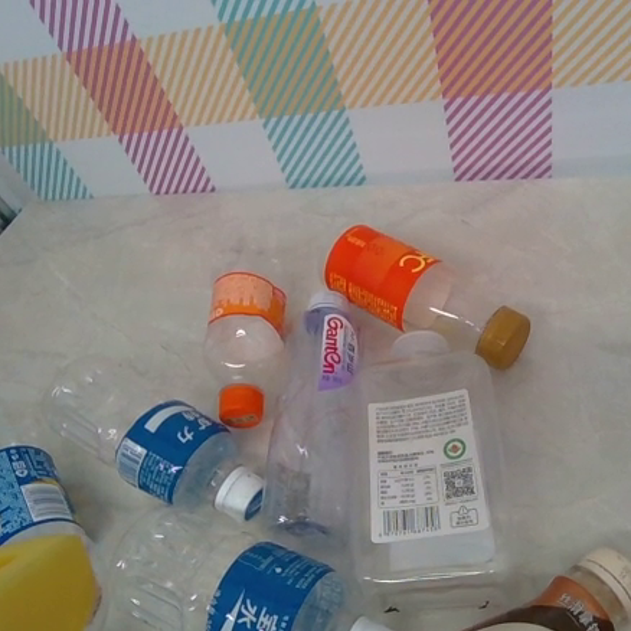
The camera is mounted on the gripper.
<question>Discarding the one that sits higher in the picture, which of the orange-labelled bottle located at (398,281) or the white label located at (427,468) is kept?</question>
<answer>the white label</answer>
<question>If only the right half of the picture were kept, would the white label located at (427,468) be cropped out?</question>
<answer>no</answer>
